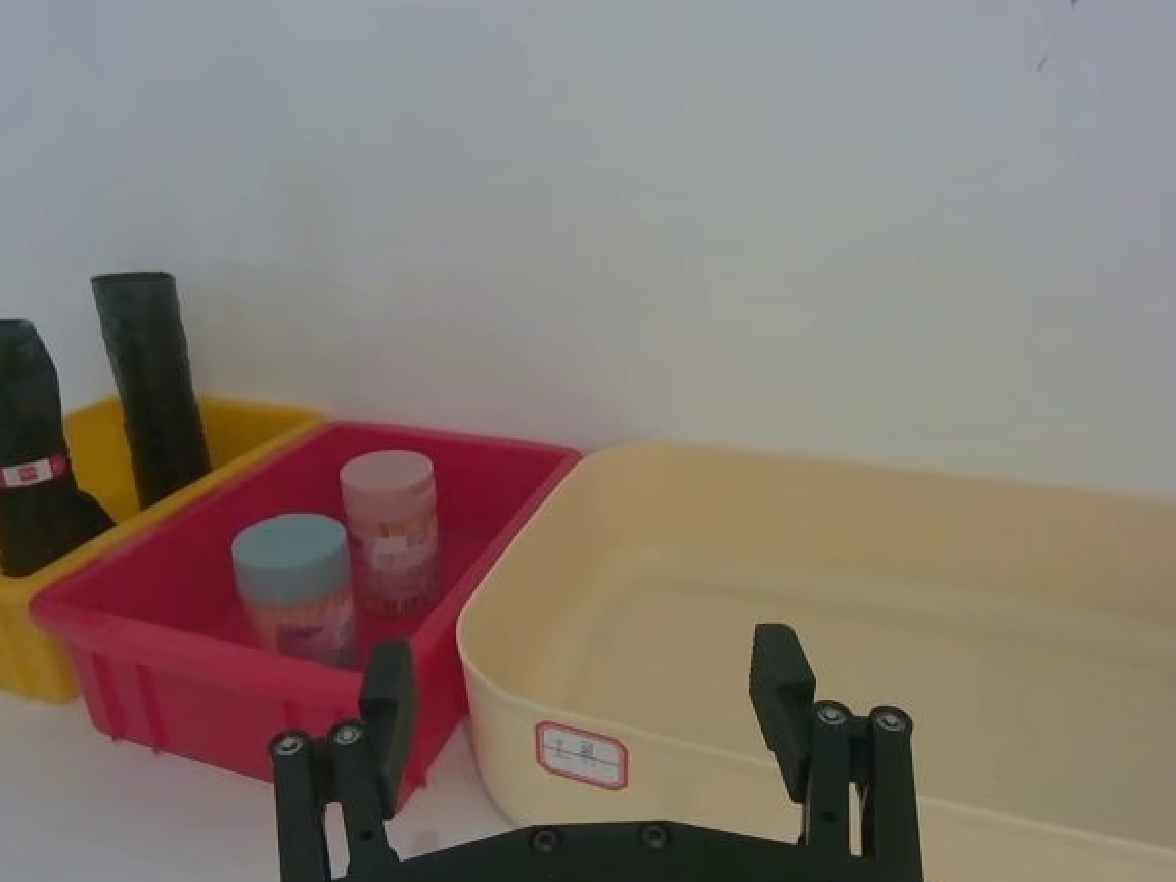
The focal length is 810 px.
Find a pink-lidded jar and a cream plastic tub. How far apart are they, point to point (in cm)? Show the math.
Pink-lidded jar: pixel (391, 514), depth ≈ 41.4 cm
Cream plastic tub: pixel (1027, 616), depth ≈ 43.1 cm
Gap in the image plane ≈ 34.4 cm
Depth gap = 43.1 − 41.4 = 1.7 cm
Distance = √(gap in the image plane² + depth gap²) = √(34.4² + 1.7²) = 34.4 cm
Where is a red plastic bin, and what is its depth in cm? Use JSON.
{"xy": [176, 678], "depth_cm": 32.1}
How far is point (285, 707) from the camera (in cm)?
30.0
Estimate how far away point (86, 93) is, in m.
0.512
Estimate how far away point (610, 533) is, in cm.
48.0
